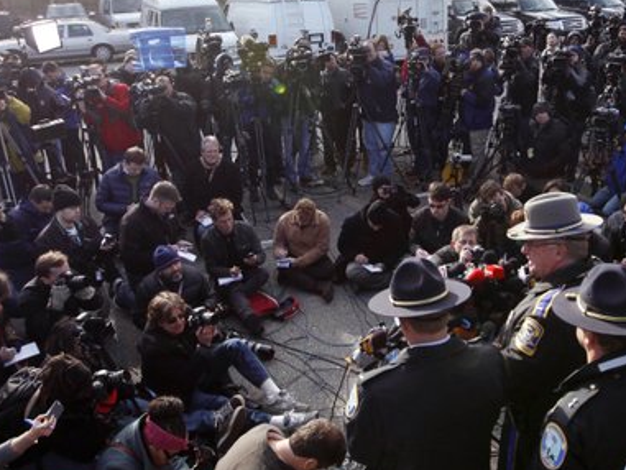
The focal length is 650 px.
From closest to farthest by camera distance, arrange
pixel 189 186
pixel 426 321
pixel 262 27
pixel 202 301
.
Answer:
pixel 426 321 < pixel 202 301 < pixel 189 186 < pixel 262 27

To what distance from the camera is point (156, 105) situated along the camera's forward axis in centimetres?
804

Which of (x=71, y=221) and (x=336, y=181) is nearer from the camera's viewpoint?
(x=71, y=221)

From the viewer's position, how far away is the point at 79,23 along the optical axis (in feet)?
69.9

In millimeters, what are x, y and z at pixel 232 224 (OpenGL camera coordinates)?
(-755, 107, -6314)

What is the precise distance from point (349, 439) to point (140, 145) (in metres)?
7.04

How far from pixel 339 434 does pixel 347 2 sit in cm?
1420

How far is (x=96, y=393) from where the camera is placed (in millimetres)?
3778

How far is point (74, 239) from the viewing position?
590cm

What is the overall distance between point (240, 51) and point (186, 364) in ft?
17.1

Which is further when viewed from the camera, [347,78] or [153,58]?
[153,58]

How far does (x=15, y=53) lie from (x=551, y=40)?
8578 millimetres

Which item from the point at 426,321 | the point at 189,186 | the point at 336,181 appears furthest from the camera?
the point at 336,181

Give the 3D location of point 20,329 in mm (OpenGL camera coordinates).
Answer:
(-2747, -889, -6455)

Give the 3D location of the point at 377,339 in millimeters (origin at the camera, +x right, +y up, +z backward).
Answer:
(377, -600, -3737)

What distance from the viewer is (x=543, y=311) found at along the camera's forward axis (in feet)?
9.50

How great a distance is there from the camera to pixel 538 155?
7.79 metres

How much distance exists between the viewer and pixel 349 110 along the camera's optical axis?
934 cm

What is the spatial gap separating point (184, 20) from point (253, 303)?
12617 mm

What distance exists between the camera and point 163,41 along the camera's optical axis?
52.4ft

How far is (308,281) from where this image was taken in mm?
6635

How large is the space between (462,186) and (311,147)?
7.85 ft

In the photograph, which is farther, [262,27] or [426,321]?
[262,27]
